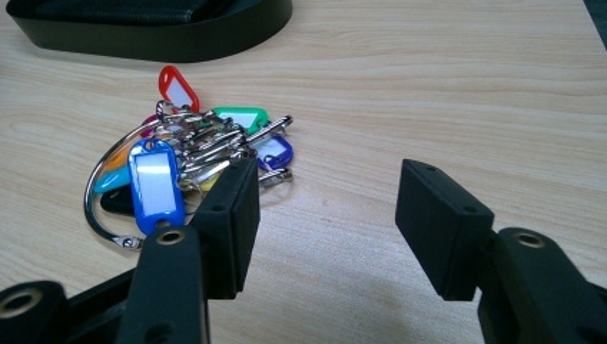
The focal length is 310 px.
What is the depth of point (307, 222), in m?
0.14
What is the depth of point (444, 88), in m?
0.20
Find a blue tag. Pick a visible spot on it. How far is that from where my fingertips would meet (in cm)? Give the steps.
Where the fingertips would meet: at (327, 190), depth ≈ 11.2 cm
Blue tag: at (152, 161), depth ≈ 14.8 cm
Ahead = object depth - fingertip depth = 14.8 - 11.2 = 3.6 cm
Right of the fingertips ≈ -8.1 cm
Down from the fingertips ≈ -1.2 cm
Straight-line distance = √(ahead² + right² + down²) = √(3.6² + (-8.1)² + (-1.2)²) = 8.9 cm
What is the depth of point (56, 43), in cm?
28.4
